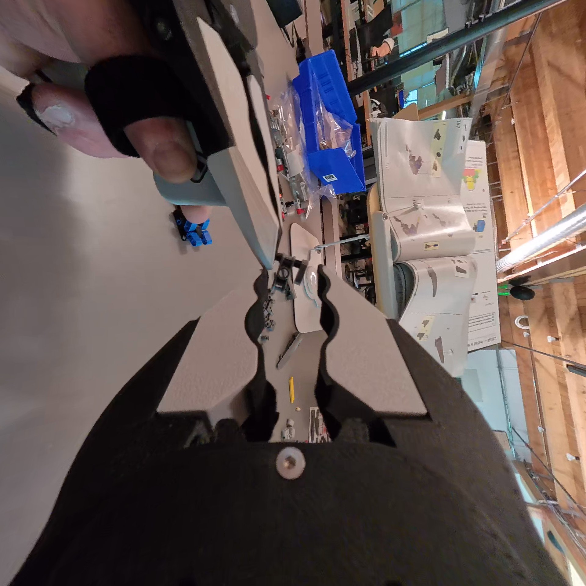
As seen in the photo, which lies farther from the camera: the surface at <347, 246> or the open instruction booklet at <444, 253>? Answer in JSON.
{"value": "surface at <347, 246>"}
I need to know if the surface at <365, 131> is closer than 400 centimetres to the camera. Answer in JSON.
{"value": true}
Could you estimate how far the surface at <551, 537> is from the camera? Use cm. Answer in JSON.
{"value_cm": 469.4}
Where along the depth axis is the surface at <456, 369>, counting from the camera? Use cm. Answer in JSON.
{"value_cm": 51.2}
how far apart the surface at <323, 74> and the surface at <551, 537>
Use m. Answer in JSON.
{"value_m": 8.215}
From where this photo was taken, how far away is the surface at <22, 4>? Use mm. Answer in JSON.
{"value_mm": 84}
